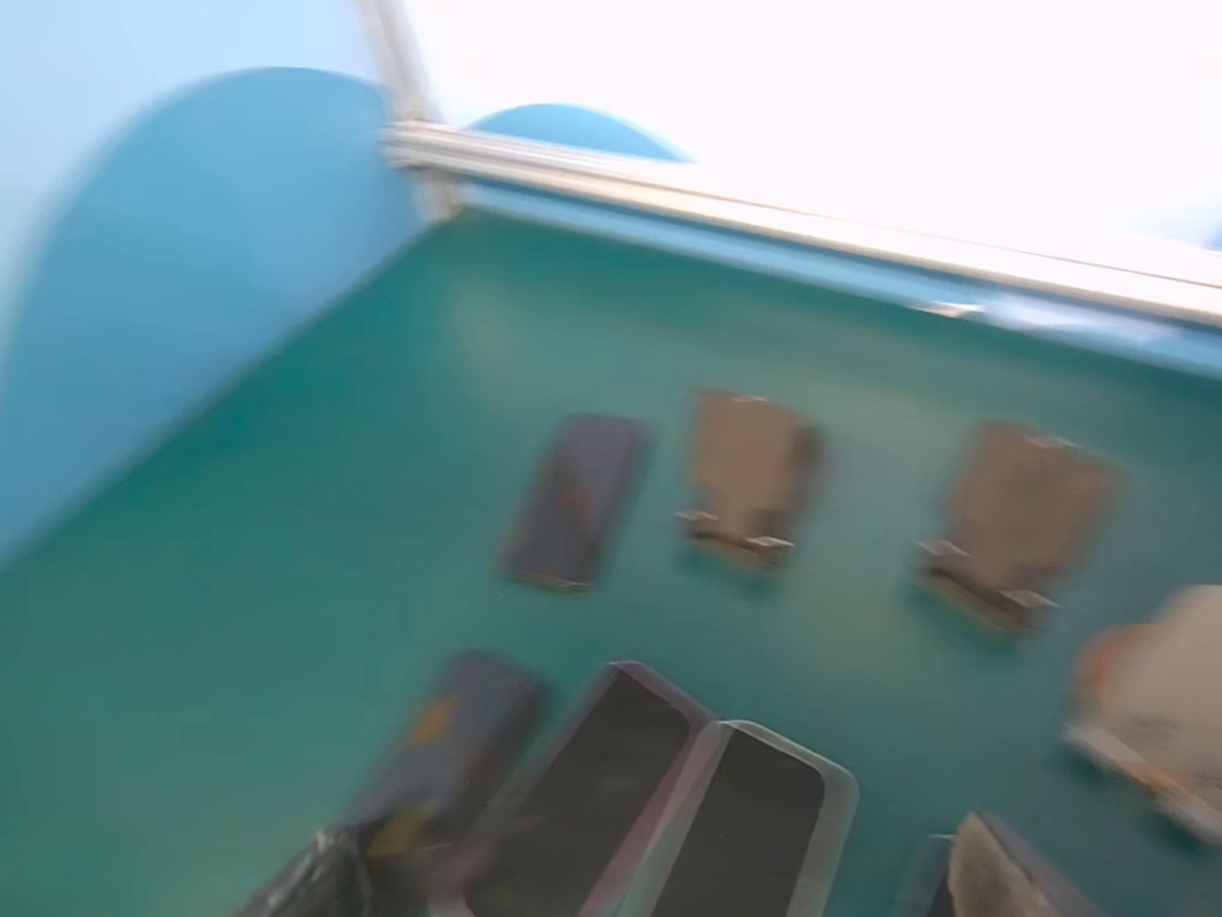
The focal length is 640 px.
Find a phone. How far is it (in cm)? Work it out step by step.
Location: (535, 888)
Endpoints: (514, 785), (633, 870)
Span in the image = √((633 - 514)² + (870 - 785)²) = 146 px
Physical span ≈ 8.0 cm
Distance from the camera = focal length · physical span / span in the image = 640 · 8.0 / 146 = 35.1 cm
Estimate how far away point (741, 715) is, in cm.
38.0
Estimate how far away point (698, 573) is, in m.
0.446
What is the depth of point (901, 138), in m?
0.491
